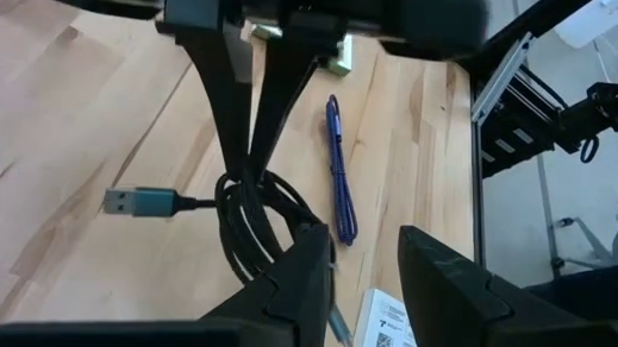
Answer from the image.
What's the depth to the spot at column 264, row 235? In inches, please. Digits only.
6.9
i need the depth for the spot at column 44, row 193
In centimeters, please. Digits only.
24.7
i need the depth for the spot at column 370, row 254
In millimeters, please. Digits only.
359
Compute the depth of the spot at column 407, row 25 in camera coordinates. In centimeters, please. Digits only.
14.0
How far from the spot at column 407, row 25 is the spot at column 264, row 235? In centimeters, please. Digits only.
10.6
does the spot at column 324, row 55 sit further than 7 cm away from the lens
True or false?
True
